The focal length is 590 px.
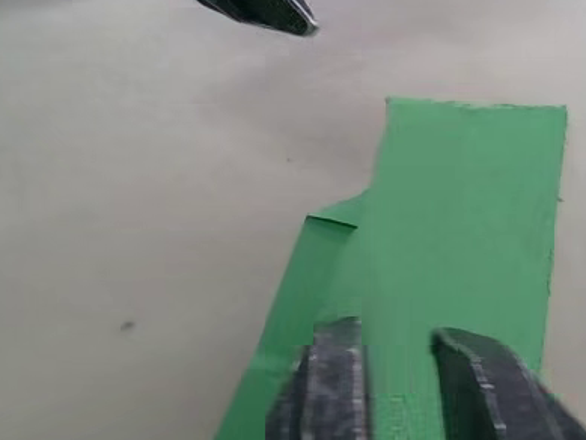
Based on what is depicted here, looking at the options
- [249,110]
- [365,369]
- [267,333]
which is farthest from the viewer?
[249,110]

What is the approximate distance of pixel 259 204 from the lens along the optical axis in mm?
196

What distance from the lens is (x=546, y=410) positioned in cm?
6.7

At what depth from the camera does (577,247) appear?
174 millimetres

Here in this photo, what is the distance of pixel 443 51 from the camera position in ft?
0.80

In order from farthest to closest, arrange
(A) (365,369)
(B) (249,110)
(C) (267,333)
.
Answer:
(B) (249,110) > (C) (267,333) > (A) (365,369)

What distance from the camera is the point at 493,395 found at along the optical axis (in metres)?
0.07

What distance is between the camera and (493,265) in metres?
0.15

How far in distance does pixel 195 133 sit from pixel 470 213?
0.10 metres

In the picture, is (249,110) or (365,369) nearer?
(365,369)

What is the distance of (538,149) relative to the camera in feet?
0.60

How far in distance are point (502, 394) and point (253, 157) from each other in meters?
0.15

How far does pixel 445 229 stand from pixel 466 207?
0.038 ft

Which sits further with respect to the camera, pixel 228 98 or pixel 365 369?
pixel 228 98

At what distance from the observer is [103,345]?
16.9 cm

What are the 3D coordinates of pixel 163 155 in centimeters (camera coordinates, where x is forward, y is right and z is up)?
(21.4, -4.4, 2.2)

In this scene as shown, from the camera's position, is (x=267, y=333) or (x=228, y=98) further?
(x=228, y=98)

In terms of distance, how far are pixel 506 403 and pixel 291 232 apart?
4.84 inches

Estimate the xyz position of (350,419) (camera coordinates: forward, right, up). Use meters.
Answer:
(0.066, 0.006, -0.023)

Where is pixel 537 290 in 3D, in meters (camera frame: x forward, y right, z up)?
(0.150, 0.065, -0.018)

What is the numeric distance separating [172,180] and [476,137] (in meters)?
0.10

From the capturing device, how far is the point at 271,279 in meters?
0.18

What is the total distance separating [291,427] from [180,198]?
142 millimetres
